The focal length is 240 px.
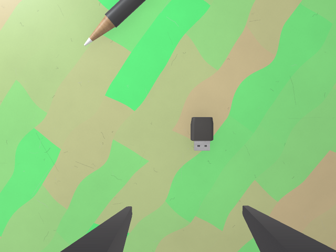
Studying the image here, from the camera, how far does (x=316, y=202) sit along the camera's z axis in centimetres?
22.4

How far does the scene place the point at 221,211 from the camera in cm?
22.5

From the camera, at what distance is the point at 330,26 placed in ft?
0.675

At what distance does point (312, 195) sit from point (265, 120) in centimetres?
8.4

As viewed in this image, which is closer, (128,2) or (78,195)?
(128,2)

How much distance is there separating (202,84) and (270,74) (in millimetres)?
60

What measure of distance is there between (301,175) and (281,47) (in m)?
0.117

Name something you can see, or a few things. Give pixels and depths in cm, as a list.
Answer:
- plug (201, 133): 20.9 cm

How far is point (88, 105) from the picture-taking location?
21.5 centimetres

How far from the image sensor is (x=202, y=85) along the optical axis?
0.212 meters

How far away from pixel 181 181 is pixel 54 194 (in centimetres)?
12.0

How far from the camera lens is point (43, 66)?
21.1 centimetres

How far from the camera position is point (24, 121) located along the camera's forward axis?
0.711ft

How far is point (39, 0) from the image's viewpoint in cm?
20.5

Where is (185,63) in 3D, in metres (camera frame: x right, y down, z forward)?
(0.015, -0.055, 0.210)

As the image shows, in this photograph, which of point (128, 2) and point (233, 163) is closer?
point (128, 2)

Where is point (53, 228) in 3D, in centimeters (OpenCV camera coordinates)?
(-10.9, 9.8, 22.8)
